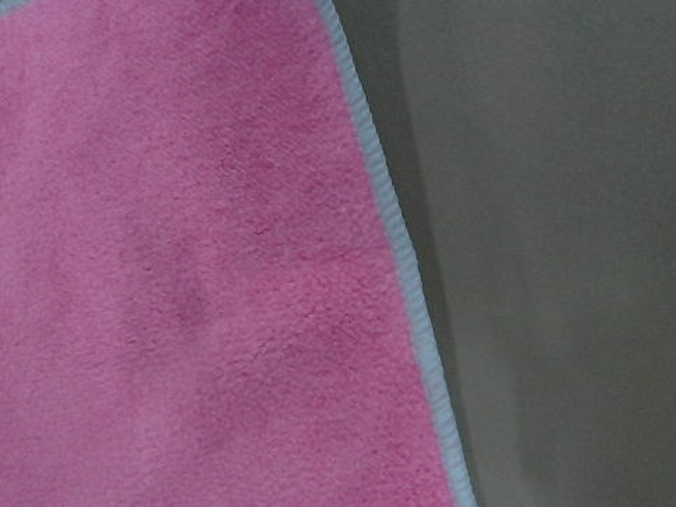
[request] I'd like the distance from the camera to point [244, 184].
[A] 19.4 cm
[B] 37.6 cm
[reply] A
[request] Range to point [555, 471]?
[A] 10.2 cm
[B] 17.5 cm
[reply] B
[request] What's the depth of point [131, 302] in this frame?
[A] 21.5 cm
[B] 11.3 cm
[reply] A
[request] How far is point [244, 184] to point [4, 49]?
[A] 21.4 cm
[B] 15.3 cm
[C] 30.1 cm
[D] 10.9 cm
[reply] D
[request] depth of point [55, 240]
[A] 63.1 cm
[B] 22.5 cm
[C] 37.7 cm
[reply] B
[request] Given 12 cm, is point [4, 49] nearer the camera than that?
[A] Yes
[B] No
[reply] B
